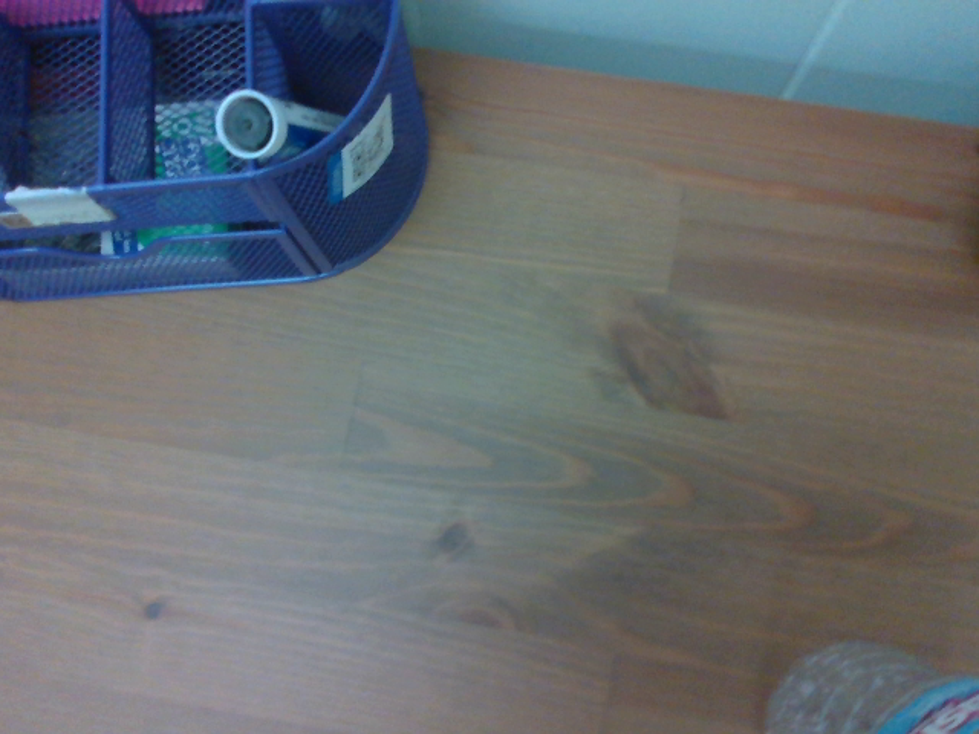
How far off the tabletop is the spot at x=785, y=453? Approx. 0 mm
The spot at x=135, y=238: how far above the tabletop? Approx. 42 mm
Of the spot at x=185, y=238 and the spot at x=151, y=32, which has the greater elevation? The spot at x=185, y=238
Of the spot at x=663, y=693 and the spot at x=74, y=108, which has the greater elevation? The spot at x=74, y=108
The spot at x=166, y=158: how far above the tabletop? Approx. 30 mm
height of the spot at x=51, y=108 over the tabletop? Approx. 23 mm
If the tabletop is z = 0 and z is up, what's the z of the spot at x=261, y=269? Approx. 19 mm
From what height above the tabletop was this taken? Approx. 366 mm
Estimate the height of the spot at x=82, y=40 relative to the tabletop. Approx. 19 mm
